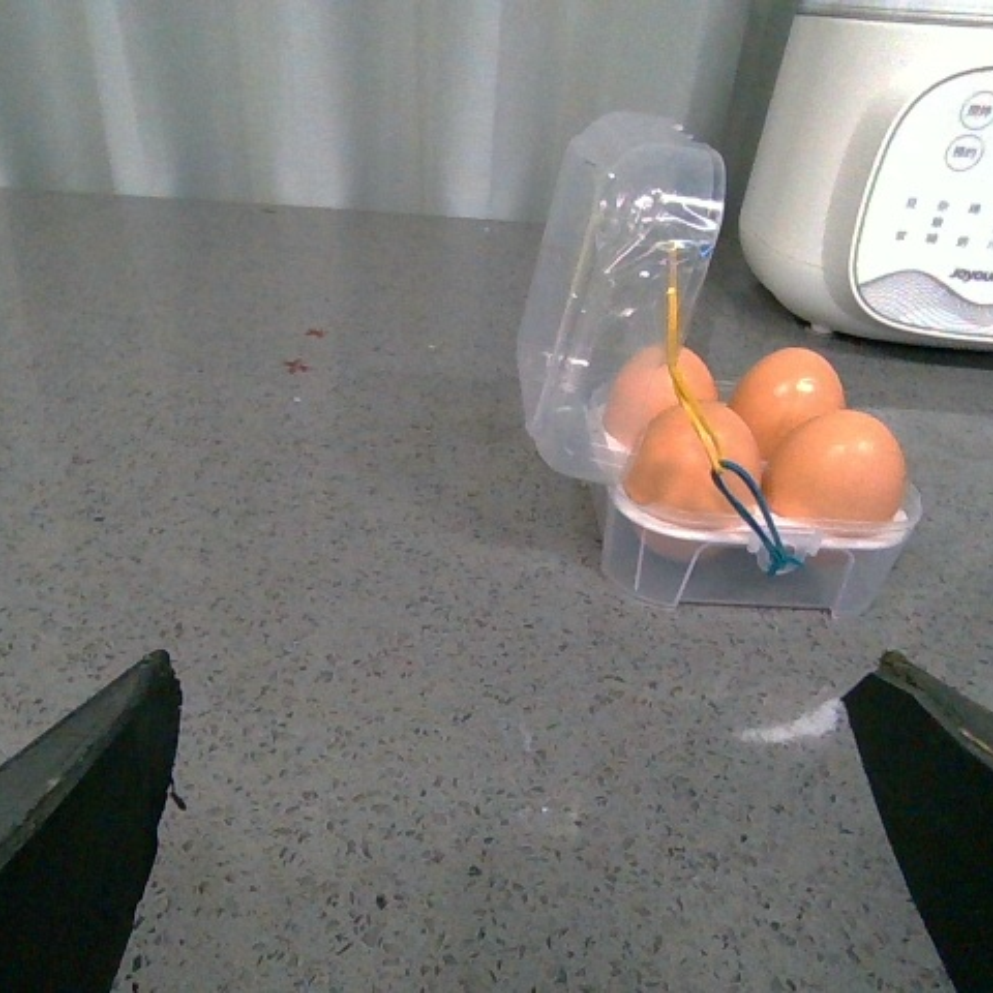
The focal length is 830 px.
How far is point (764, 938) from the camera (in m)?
0.18
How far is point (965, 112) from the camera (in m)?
0.40
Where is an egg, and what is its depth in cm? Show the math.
Pixel: (836, 466)
Edge pixels: (833, 522), (839, 411)
Apparent size = √((839 - 833)² + (522 - 411)²) = 111 px
Physical size ≈ 3.6 cm
Depth = focal length × physical size / apparent size = 830 × 3.6 / 111 = 26.9 cm
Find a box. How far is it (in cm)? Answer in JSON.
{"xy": [691, 572], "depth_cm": 26.2}
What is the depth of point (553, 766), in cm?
21.3
